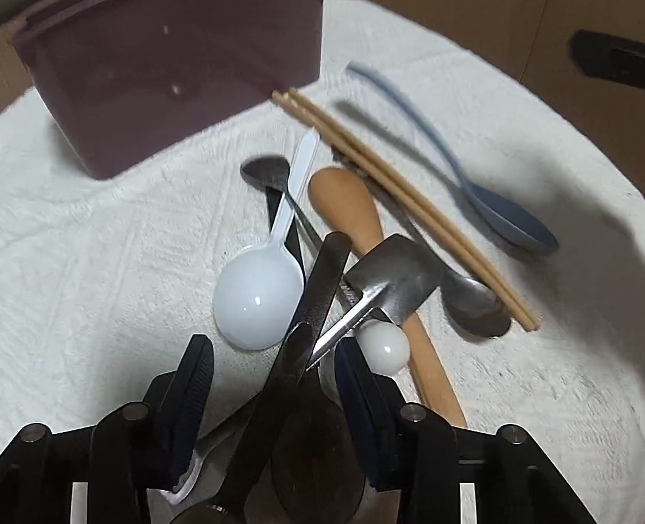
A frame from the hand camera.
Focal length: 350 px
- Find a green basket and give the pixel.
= can't see any green basket
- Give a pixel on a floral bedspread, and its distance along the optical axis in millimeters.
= no floral bedspread visible
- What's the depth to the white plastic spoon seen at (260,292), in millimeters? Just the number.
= 134
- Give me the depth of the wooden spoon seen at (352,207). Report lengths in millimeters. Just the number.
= 169
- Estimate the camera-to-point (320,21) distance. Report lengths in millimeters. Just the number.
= 198
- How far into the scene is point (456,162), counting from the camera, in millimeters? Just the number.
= 199
